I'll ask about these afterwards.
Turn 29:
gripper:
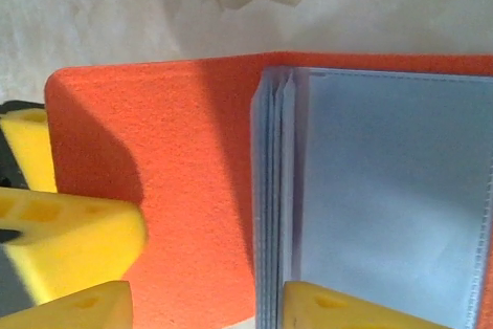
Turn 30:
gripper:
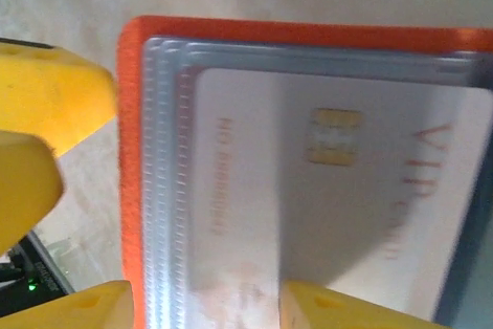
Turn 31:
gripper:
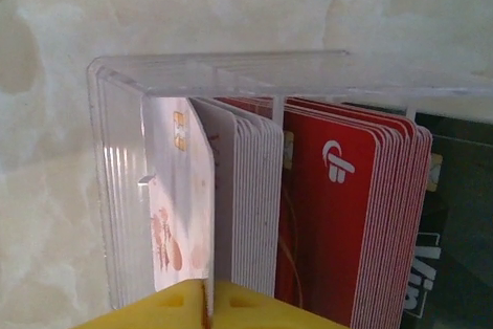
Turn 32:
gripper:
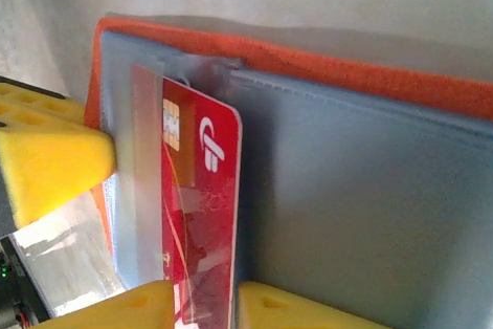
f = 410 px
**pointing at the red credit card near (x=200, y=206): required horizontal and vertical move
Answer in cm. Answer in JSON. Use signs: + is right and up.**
{"right_cm": 0, "up_cm": 2}

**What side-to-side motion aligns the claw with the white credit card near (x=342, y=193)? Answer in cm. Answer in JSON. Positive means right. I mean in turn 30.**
{"right_cm": 3}

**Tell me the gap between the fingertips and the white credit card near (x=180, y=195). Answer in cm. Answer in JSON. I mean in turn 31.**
{"value_cm": 3}

